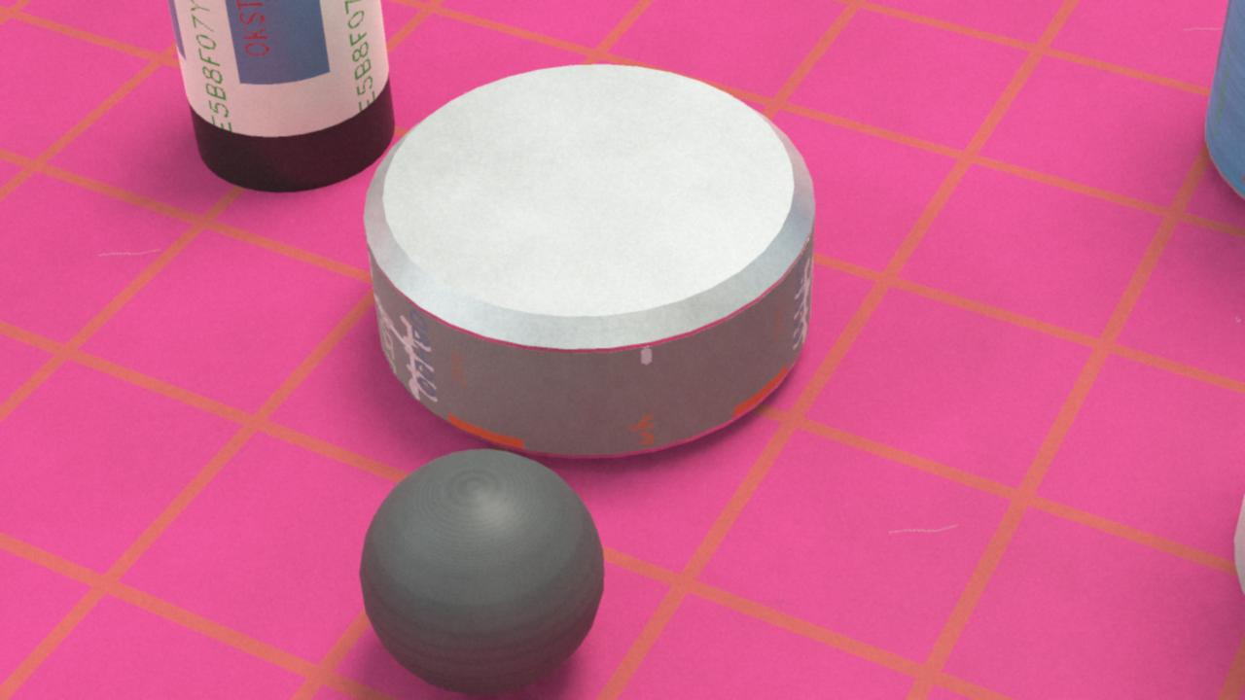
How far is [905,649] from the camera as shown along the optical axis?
0.35 m

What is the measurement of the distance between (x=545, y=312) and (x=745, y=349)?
0.127 feet

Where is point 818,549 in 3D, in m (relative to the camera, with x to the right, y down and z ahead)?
(0.035, 0.035, 0.373)

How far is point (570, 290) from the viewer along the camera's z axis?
373 millimetres

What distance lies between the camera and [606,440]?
0.38m

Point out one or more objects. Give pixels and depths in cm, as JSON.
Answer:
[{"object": "ball", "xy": [481, 572], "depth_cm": 32.5}]

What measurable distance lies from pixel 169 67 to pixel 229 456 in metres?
0.13

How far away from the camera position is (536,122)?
411 mm

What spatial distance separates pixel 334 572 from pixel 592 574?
58 millimetres

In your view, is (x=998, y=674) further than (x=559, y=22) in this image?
No

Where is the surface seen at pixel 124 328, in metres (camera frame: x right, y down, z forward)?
(-0.100, -0.004, 0.423)

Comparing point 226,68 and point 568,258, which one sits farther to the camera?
point 226,68

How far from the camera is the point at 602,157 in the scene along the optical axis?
1.318 feet

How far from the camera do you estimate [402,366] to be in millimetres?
396

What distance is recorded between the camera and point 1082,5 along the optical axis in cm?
49.9

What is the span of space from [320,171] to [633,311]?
0.11 m

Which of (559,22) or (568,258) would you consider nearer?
(568,258)

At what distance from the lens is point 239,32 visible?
0.43 meters
